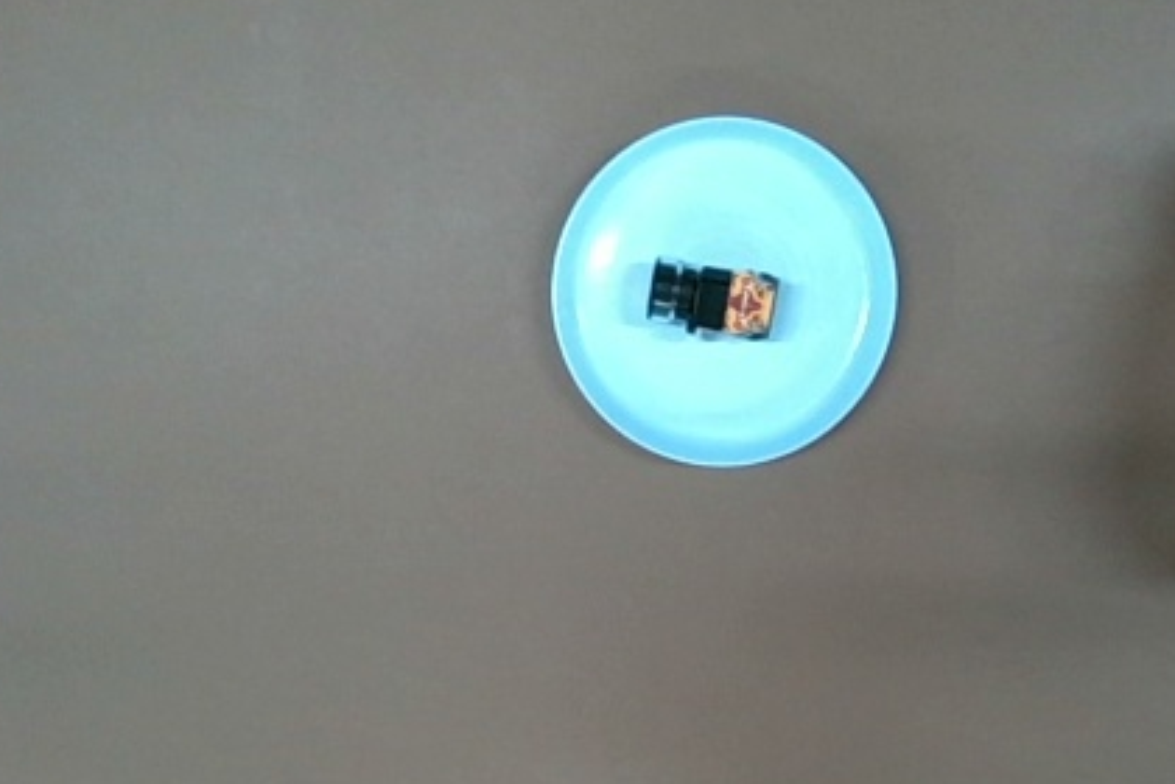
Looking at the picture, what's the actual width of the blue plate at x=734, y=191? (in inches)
7.4 in
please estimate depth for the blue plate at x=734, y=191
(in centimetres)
58.9 cm
